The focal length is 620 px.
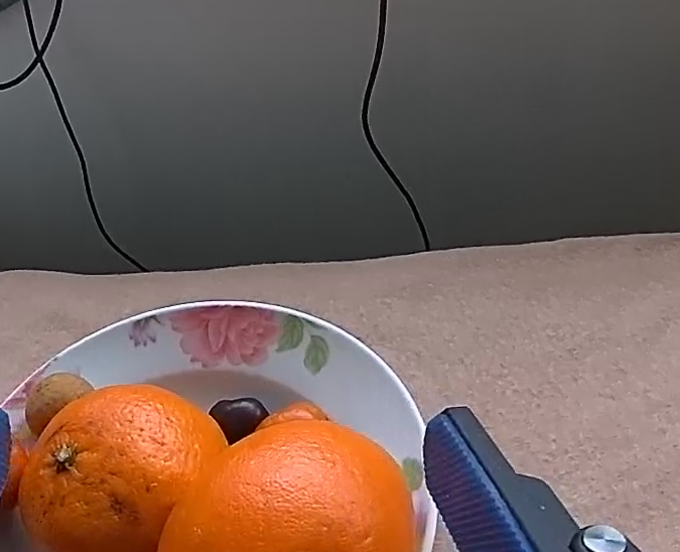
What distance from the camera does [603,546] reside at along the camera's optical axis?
3.04 inches

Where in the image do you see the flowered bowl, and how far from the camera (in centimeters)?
(342, 354), 22.8 centimeters

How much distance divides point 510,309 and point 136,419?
16.5 cm

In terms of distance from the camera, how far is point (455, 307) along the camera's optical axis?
0.274 metres

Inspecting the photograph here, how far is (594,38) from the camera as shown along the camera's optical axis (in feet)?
1.148

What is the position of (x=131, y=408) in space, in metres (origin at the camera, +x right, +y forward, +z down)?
(-0.064, 0.183, 0.042)

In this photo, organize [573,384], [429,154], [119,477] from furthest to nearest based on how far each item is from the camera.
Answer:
[429,154] > [573,384] > [119,477]

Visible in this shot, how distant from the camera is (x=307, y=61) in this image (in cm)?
37.7

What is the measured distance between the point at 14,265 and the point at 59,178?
0.474ft

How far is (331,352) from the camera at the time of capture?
0.756ft

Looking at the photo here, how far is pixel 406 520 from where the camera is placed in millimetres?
143

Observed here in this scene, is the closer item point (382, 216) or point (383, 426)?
point (383, 426)

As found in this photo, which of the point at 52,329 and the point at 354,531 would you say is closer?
the point at 354,531

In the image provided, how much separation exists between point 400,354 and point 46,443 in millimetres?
146

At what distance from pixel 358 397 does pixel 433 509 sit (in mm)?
55

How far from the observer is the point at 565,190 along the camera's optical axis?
426 millimetres

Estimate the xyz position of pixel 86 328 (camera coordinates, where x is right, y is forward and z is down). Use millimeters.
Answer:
(-129, 298, 28)

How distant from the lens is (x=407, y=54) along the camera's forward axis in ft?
1.214
